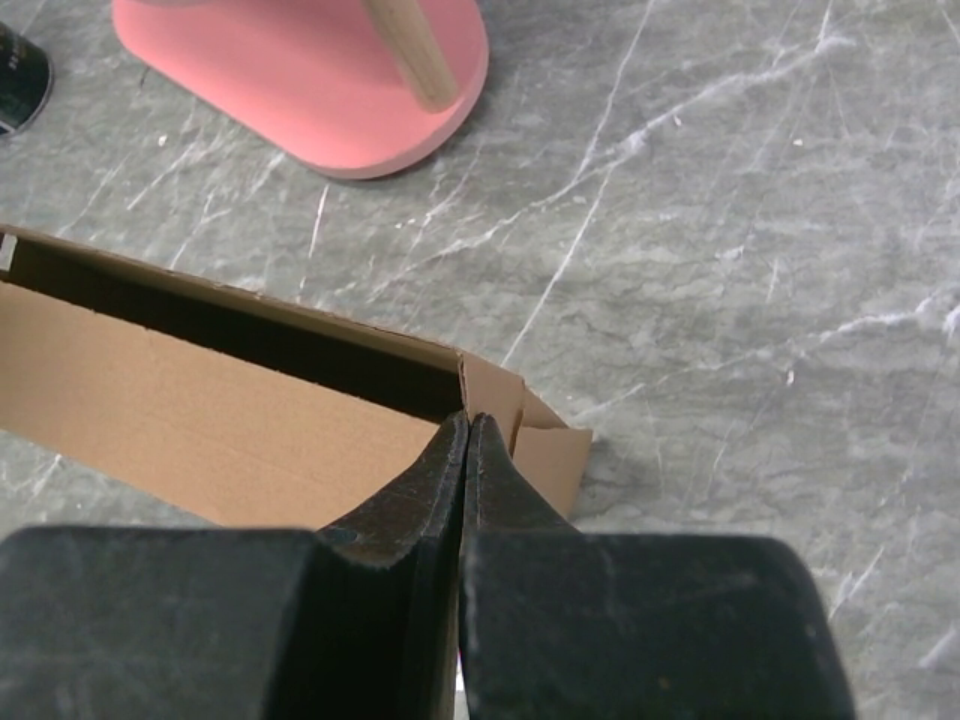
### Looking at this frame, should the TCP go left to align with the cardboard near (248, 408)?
yes

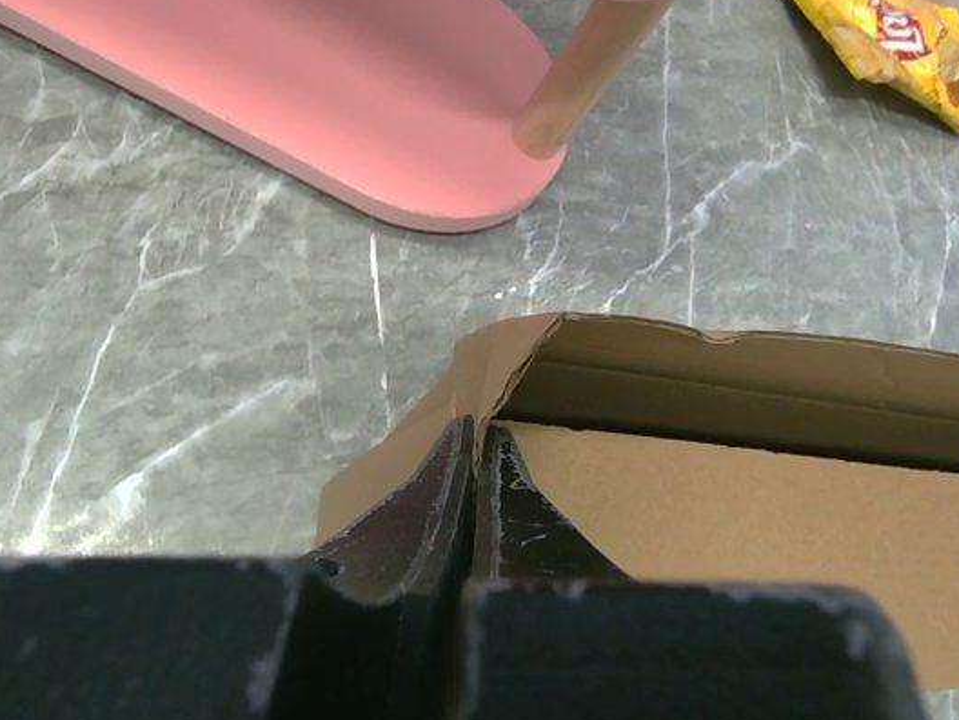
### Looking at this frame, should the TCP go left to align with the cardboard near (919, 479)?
no

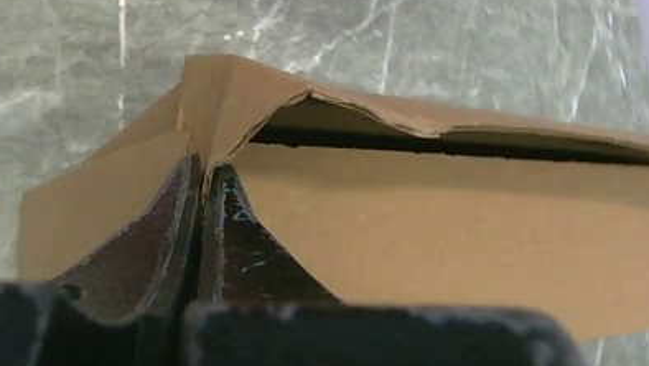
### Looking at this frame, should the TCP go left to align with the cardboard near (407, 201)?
no

